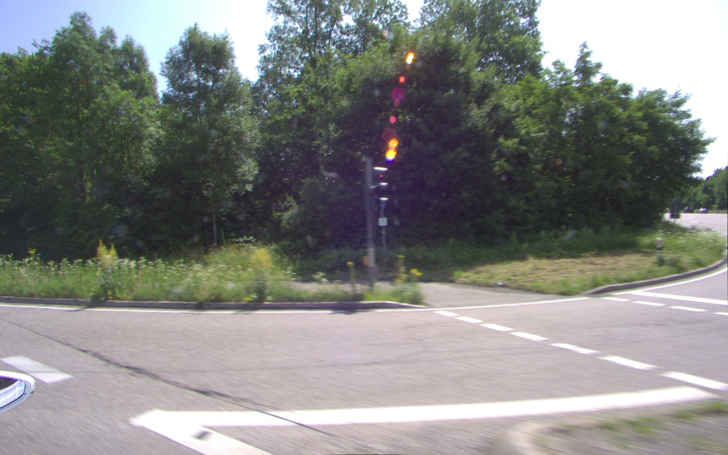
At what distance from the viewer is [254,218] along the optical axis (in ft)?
69.7

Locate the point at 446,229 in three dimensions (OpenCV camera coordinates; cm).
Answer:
(387, -24, 1759)

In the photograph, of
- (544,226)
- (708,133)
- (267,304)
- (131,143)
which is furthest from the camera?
(708,133)

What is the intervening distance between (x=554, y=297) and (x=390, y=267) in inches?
242

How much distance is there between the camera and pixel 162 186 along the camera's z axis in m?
18.9

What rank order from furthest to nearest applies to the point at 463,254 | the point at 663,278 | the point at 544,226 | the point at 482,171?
the point at 544,226, the point at 482,171, the point at 463,254, the point at 663,278

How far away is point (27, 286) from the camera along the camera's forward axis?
9362mm

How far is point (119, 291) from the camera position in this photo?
878 centimetres

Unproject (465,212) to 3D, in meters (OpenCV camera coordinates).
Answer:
(5.01, -1.06, 18.43)

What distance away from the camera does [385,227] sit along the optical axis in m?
16.8

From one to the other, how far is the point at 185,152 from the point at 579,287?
636 inches

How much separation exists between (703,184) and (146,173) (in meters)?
32.3

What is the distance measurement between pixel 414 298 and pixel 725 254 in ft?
59.1

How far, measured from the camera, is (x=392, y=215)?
57.5 ft

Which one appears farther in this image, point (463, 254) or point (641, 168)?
point (641, 168)

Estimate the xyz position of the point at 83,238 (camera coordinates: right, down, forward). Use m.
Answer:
(-12.89, 0.17, 17.10)

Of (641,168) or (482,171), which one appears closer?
(482,171)

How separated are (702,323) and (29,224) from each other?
2898cm

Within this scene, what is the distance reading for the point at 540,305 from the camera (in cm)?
826

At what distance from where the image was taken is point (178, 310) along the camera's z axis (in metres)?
8.05

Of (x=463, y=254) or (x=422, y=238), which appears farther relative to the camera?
(x=422, y=238)

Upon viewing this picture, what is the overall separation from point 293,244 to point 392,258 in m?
4.58

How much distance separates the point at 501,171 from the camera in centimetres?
1703
